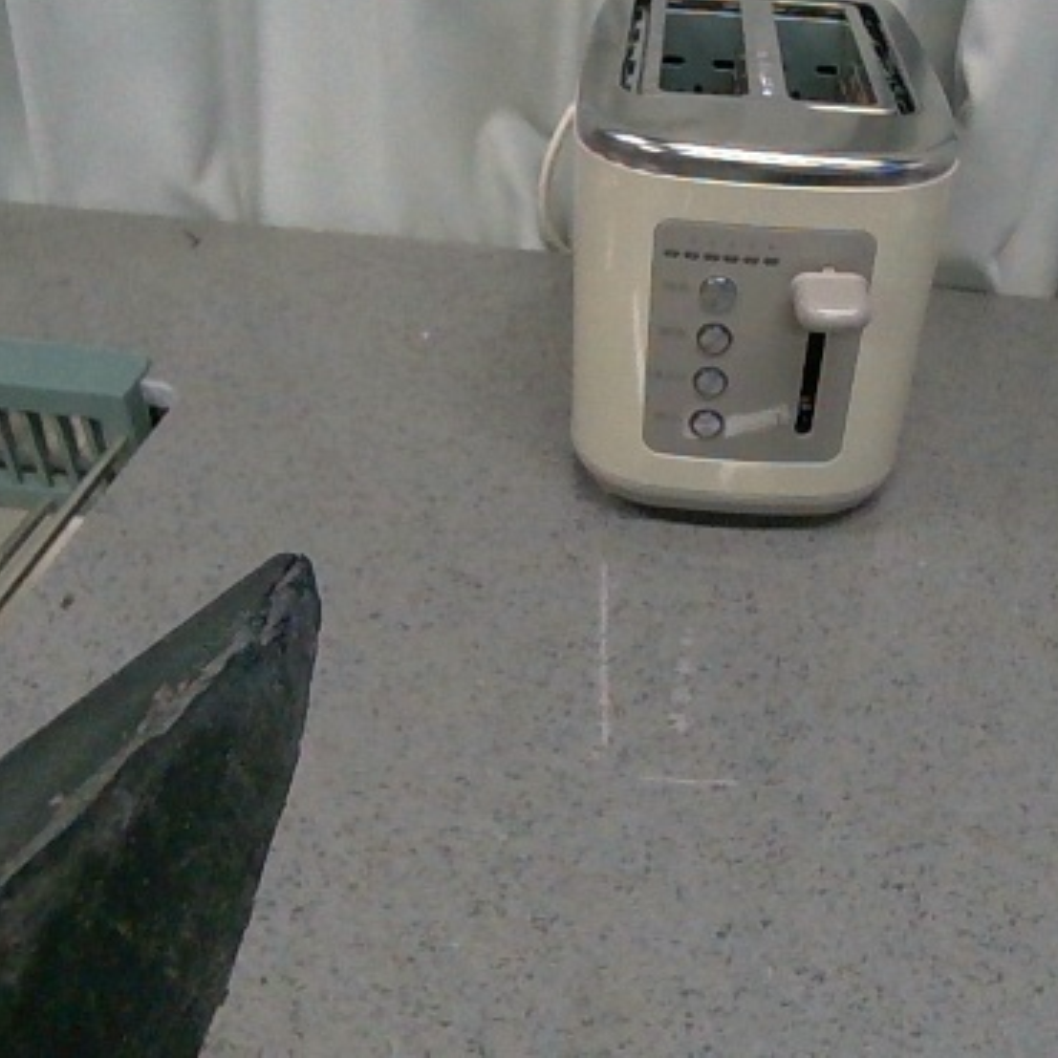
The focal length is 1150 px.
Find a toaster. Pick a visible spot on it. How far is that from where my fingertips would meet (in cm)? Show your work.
Where the fingertips would meet: at (791, 594), depth ≈ 10.2 cm
Toaster: at (764, 118), depth ≈ 43.0 cm
Forward = object depth − fingertip depth = 43.0 − 10.2 = 32.8 cm
Right of the fingertips ≈ 2.3 cm
Down from the fingertips ≈ -11.9 cm
Total distance = √(forward² + right² + down²) = √(32.8² + 2.3² + (-11.9)²) = 35.0 cm
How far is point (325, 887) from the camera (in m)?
0.356
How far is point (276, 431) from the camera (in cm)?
56.5
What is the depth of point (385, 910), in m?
0.351
